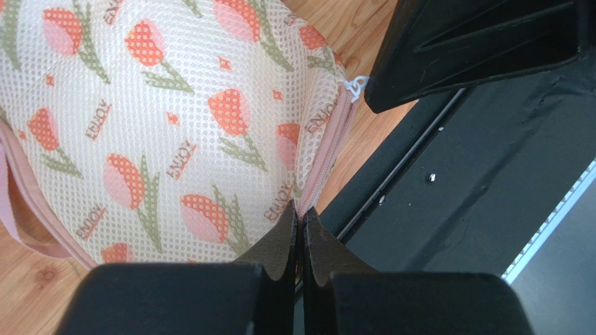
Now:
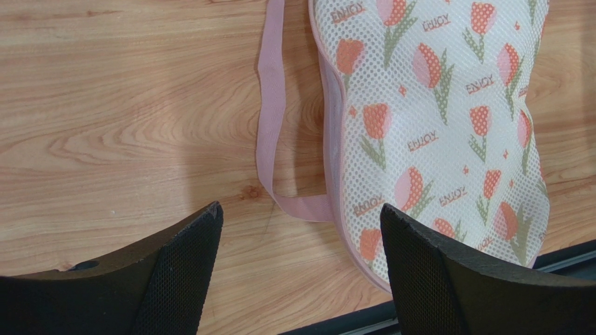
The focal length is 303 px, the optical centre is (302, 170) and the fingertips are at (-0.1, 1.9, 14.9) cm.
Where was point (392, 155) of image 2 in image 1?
[78, 156]
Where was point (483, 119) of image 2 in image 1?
[147, 41]
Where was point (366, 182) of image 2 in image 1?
[72, 200]
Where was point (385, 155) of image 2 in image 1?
[72, 161]
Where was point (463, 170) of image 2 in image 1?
[169, 121]
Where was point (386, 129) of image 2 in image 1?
[57, 133]
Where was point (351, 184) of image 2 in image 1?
[59, 210]
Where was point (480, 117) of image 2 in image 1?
[142, 42]
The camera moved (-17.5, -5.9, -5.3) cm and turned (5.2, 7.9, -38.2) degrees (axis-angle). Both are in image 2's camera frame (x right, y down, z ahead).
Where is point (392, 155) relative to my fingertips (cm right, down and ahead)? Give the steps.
In image 1: (78, 156)
Lens distortion: small
Without the rotation = (78, 156) rotated by (-5.2, -7.9, 38.2) degrees = (71, 20)
Shift in x = 71 - 392 = -321 px
Pixels from centre = 71 - 302 = -231 px
Depth = (focal length * move right - pixels from centre * move ahead) / shift = (303 * (-17.5) - (-231) * (-5.3)) / (-321) = (-5302.5 - 1224.3) / (-321) = -6526.8 / (-321) = 20.3 cm
Right of the camera = (x - centre x) * depth / focal length = (392 - 302) * 20.3 / 303 = 6.0 cm
Down from the camera = (y - centre y) * depth / focal length = (155 - 170) * 20.3 / 303 = -1.0 cm
Offset = (right, down, depth) - fingertips = (6.0, -1.0, 20.3) - (-0.1, 1.9, 14.9) = (6.1, -2.9, 5.4) cm
Between the fingers? no
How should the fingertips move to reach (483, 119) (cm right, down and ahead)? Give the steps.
In image 1: (147, 41)
Lens distortion: small
Without the rotation = (147, 41) rotated by (-5.2, -7.9, 38.2) degrees = (212, -17)
Shift in x = 212 - 483 = -271 px
Pixels from centre = 212 - 302 = -90 px
Depth = (focal length * move right - pixels from centre * move ahead) / shift = (303 * (-17.5) - (-90) * (-5.3)) / (-271) = (-5302.5 - 477) / (-271) = -5779.5 / (-271) = 21.3 cm
Right of the camera ~ 12.9 cm
Down from the camera ~ -3.6 cm
Offset = (right, down, depth) - fingertips = (12.9, -3.6, 21.3) - (-0.1, 1.9, 14.9) = (13.0, -5.5, 6.4) cm
Between the fingers? no
